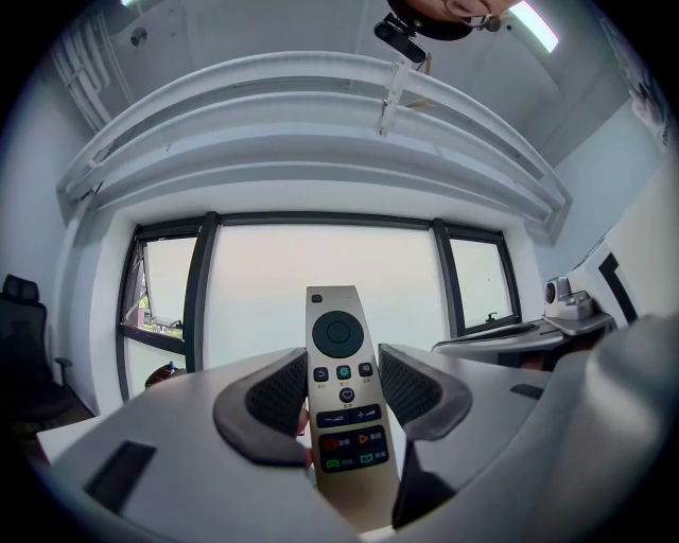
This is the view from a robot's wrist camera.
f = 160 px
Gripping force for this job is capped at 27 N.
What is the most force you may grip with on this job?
27 N
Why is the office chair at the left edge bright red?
It isn't red; it's black.
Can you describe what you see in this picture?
A fisheye view of a white-walled room shows a gripper's two dark-padded jaws around a pale remote control, with dark-framed windows behind it and pipes overhead.
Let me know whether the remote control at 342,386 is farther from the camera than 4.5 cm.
Yes.
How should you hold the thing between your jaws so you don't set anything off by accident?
Grip it gently by its side edges and keep clear of the buttons on its face.
